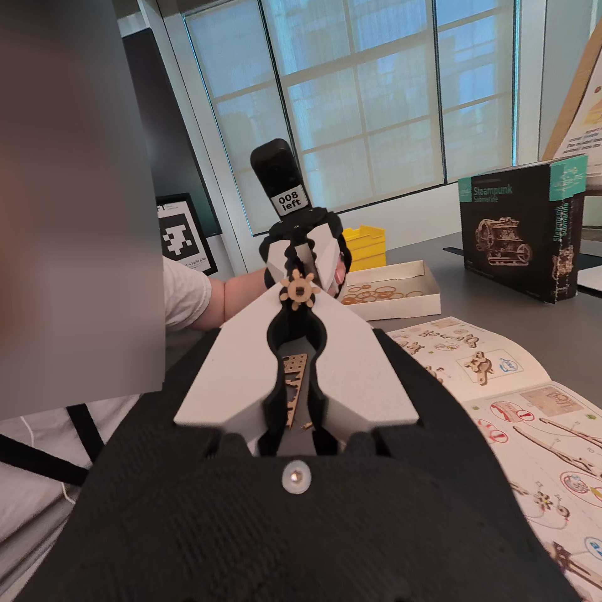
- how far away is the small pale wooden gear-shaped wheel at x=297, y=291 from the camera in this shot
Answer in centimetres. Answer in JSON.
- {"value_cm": 11.6}
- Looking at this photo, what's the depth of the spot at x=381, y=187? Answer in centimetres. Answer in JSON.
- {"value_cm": 284.5}
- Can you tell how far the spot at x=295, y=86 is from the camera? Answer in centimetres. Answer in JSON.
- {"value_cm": 254.0}
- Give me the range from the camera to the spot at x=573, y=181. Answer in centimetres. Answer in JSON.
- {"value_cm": 28.1}
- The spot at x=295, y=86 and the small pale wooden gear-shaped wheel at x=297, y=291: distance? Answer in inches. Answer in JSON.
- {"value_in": 127.8}
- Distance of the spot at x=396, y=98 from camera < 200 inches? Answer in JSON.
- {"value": true}
